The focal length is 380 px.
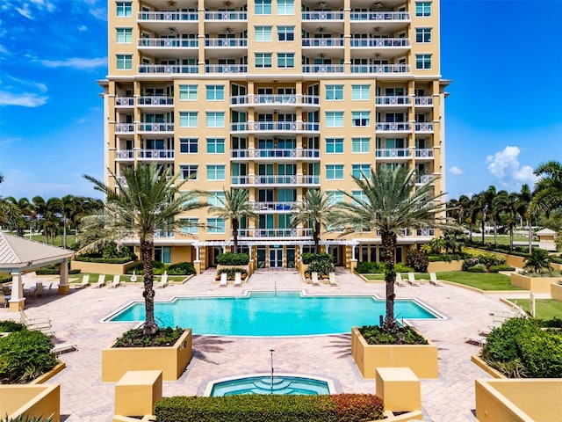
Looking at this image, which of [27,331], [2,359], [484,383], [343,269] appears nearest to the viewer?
[484,383]

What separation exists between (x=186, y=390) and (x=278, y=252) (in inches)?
1117

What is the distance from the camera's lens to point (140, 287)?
95.9ft

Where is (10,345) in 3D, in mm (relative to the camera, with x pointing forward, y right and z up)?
(12086, -8511, -4248)

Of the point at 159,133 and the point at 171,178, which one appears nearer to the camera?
the point at 171,178

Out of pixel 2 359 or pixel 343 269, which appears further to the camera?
pixel 343 269

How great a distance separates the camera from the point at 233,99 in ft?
129

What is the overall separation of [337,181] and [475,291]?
17309mm

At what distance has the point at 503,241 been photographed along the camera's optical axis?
7750 centimetres

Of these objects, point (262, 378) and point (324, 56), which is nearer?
point (262, 378)

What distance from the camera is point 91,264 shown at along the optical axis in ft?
115

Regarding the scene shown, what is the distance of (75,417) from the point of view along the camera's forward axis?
396 inches

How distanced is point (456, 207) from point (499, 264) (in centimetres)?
2256

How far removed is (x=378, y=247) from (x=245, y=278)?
15.8 metres

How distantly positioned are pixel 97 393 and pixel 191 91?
3284 cm

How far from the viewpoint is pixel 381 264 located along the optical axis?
35156mm

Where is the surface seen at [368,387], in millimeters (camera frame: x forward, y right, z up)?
(11828, 2695, -5431)

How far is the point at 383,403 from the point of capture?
9719mm

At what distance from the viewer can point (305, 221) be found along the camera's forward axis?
36.3 metres

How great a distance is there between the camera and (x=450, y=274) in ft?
108

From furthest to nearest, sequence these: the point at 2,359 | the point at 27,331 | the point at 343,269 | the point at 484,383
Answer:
the point at 343,269, the point at 27,331, the point at 2,359, the point at 484,383

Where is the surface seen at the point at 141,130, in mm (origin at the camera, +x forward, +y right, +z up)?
(39406, -14303, 8257)

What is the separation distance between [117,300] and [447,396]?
20.3 meters
